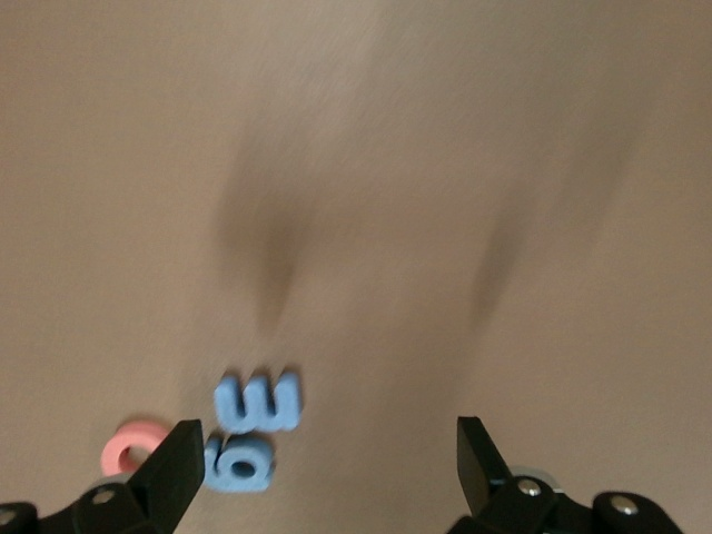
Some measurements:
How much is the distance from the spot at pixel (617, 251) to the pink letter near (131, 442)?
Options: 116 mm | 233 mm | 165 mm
233 mm
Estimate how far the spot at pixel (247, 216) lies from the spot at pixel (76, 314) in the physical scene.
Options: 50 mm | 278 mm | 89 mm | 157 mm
89 mm
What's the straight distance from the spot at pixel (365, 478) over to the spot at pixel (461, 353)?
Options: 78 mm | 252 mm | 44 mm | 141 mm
78 mm
